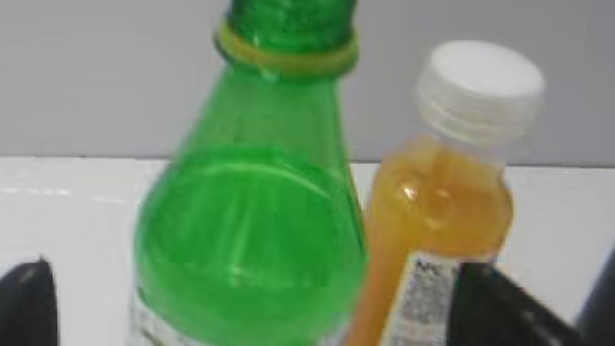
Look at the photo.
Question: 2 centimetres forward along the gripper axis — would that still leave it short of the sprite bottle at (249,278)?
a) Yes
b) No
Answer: a

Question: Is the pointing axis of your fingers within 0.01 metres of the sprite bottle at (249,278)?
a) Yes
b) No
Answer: b

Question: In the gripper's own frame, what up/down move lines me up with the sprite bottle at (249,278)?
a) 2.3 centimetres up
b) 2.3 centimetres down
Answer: b

